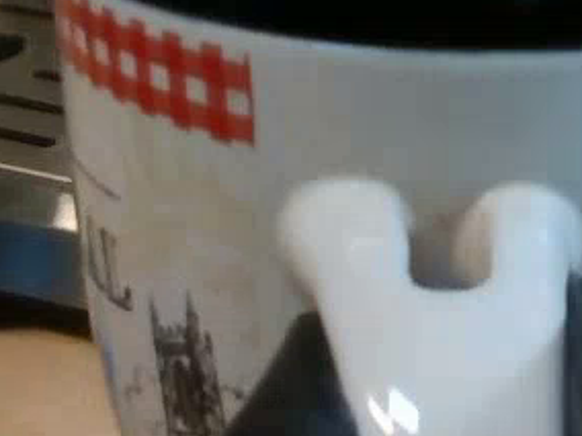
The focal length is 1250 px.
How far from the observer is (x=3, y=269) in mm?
398

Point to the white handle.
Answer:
(437, 320)

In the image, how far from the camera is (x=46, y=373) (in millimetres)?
417

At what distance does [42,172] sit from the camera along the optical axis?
0.404m

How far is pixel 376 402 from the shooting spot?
9.5 cm

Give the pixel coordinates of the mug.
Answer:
(406, 95)
